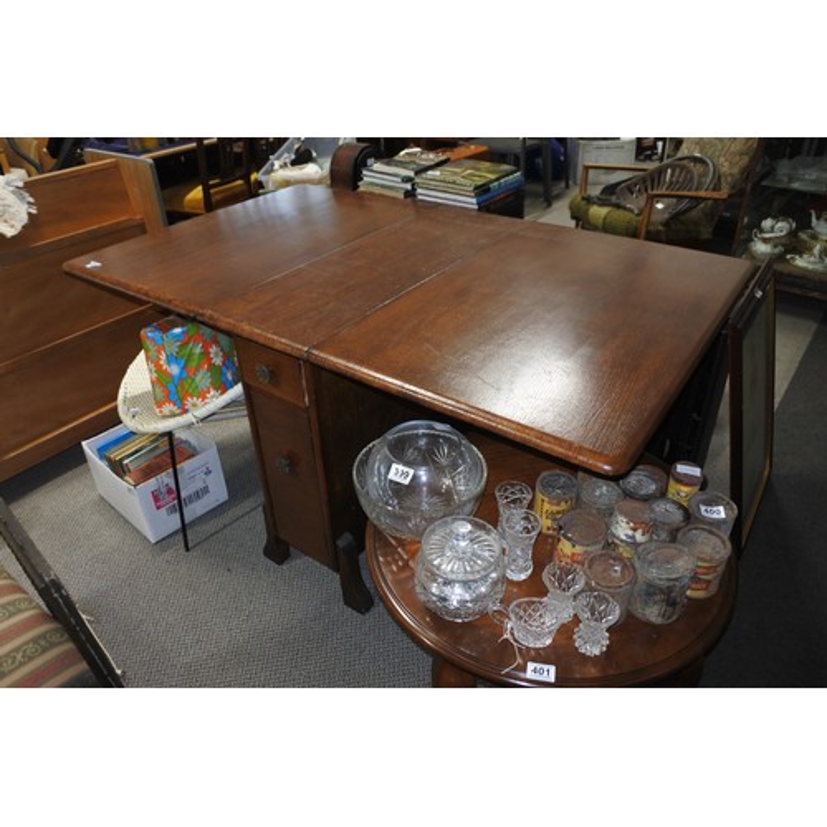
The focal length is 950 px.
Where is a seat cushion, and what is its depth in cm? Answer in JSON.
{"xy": [629, 222], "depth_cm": 353.1}
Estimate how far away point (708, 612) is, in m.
1.76
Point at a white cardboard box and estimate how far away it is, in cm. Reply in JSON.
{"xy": [162, 487], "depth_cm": 238.9}
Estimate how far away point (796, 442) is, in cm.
267.8
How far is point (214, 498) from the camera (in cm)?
251.5
